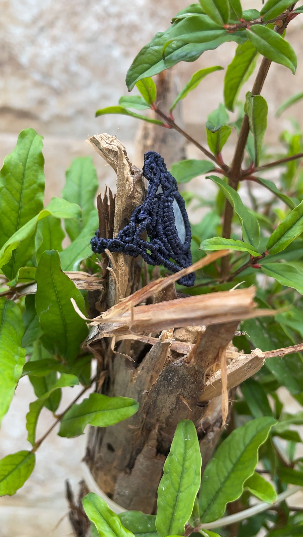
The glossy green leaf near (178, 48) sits 8.3 inches from the camera.
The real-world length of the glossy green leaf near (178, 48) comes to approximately 2.0 inches.
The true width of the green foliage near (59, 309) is 0.8 inches.
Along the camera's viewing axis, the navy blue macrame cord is 7.8 inches out.
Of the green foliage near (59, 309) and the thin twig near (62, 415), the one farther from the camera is the thin twig.
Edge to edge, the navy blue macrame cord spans 1.7 inches.
